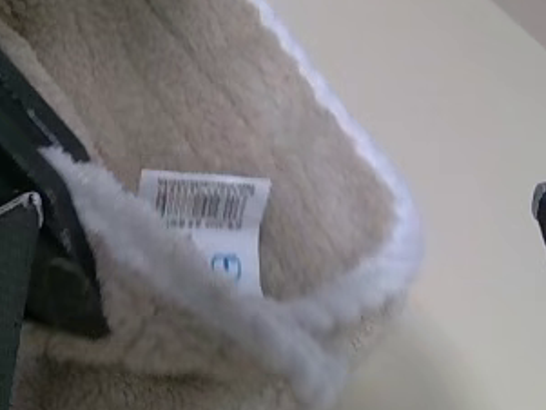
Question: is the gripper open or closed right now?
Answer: Can't tell for sure, looks open

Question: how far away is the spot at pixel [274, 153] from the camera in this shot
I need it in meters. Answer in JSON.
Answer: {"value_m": 0.193}

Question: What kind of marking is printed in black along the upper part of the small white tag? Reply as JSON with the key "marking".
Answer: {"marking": "barcode"}

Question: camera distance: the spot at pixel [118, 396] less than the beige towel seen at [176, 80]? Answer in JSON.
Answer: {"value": true}

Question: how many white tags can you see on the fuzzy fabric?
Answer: One

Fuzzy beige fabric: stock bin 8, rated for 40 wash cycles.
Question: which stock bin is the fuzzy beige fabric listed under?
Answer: Bin 8

